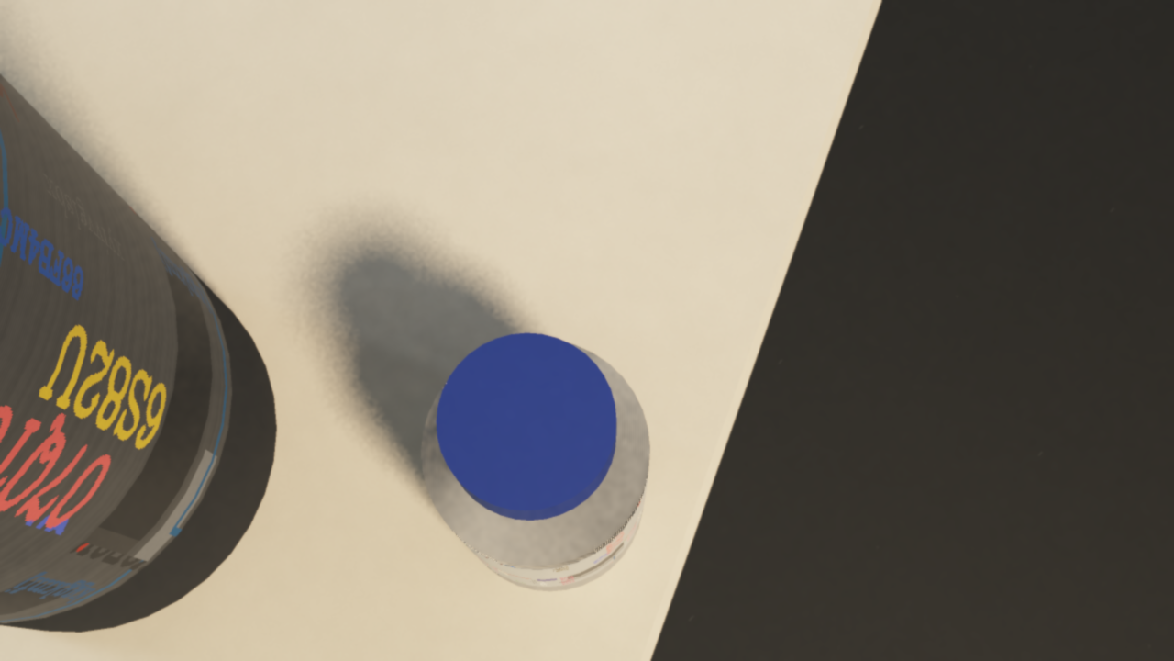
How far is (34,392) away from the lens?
0.199 metres

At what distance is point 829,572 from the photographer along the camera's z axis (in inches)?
43.66

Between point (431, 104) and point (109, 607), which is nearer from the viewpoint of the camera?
point (109, 607)

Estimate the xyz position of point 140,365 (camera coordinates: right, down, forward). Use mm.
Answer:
(-74, 6, 234)

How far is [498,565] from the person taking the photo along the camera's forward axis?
0.896 feet

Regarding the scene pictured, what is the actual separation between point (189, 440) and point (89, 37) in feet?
0.455

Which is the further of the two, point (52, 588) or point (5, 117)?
point (52, 588)

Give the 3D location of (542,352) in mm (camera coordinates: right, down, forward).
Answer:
(-7, 4, 237)

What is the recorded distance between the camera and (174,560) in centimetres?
29.1

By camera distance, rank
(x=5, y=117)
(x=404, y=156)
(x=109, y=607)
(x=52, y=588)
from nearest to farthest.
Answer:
(x=5, y=117) < (x=52, y=588) < (x=109, y=607) < (x=404, y=156)

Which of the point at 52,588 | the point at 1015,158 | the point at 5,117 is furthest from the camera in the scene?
the point at 1015,158

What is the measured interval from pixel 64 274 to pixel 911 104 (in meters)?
1.083

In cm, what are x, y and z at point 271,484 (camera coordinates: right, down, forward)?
(-7.2, 3.5, 32.4)

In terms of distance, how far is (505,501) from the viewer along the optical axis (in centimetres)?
23.1

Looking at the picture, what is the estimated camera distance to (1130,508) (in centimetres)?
111.7

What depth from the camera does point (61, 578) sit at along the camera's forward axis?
25.4cm

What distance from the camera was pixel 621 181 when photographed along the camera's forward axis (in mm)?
341

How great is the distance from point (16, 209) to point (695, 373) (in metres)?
0.177

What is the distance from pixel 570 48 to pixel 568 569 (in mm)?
140

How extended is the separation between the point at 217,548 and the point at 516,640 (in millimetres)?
69

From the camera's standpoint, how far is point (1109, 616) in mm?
1096

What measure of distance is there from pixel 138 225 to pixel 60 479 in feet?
0.174
